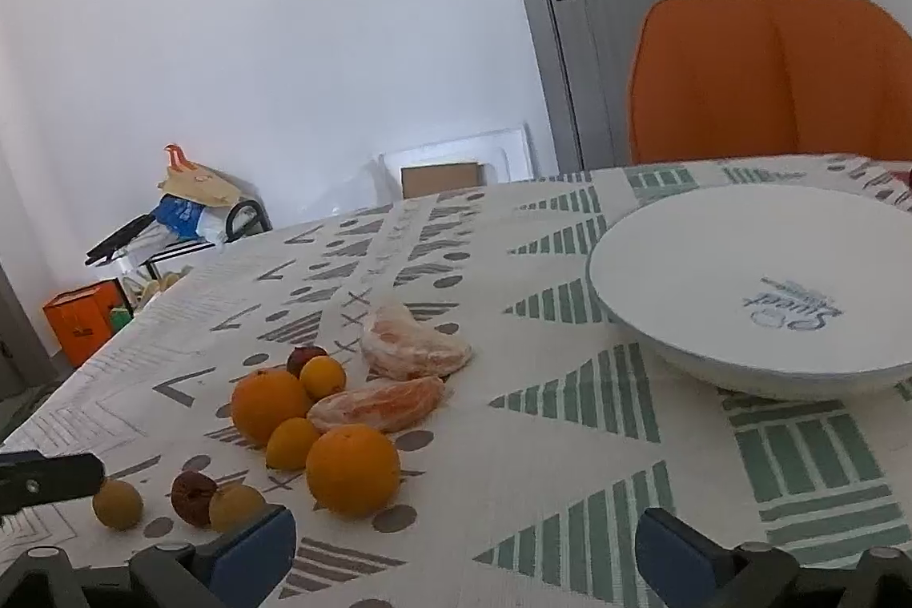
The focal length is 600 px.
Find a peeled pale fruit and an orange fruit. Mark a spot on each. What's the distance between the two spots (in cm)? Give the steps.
Peeled pale fruit: pixel (386, 406), depth ≈ 27.6 cm
Orange fruit: pixel (355, 464), depth ≈ 23.0 cm
Gap in the image plane ≈ 2.1 cm
Depth gap = 27.6 - 23.0 = 4.6 cm
Total distance = sqrt(gap in the image plane^2 + depth gap^2) = sqrt(2.1^2 + 4.6^2) = 5.1 cm
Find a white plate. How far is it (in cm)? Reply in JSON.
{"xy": [773, 290], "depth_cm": 29.6}
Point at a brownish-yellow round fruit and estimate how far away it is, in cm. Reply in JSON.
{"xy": [118, 504], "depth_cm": 25.9}
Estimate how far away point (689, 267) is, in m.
0.318
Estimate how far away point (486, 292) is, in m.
0.371
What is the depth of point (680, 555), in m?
0.106
